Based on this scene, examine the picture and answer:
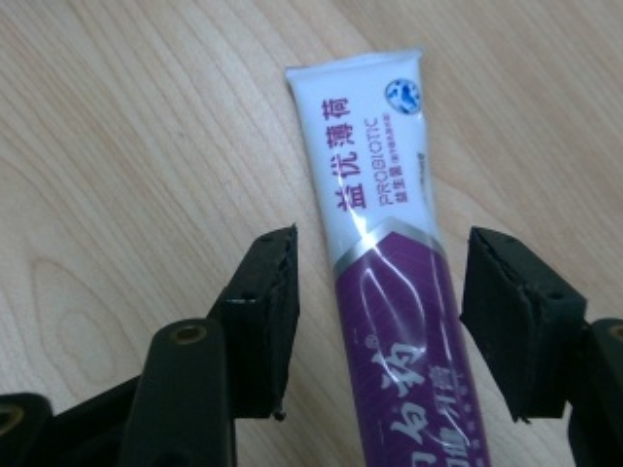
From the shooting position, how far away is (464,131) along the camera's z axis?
5.56 inches

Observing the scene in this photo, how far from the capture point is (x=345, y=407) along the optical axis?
0.126m

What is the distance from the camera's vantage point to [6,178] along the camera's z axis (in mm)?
145

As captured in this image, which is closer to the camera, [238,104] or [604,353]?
[604,353]

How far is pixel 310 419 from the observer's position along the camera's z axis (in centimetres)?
12.5

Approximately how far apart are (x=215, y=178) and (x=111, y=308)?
0.051 metres

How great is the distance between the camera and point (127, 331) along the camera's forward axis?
133mm

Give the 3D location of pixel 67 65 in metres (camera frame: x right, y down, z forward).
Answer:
(-0.084, -0.058, 0.152)

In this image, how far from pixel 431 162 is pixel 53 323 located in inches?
5.07

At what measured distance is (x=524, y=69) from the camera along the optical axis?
5.71 inches

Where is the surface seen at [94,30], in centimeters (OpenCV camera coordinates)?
(-7.6, -7.2, 15.5)

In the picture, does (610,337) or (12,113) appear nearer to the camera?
(610,337)

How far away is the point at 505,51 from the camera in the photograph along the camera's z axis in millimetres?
147

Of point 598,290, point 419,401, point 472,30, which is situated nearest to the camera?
point 419,401

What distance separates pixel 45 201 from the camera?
0.468 ft

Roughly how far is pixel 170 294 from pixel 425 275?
0.255 feet

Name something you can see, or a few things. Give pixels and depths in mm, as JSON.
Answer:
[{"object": "toothpaste tube", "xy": [384, 255], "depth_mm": 114}]

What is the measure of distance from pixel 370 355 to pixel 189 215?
0.239ft
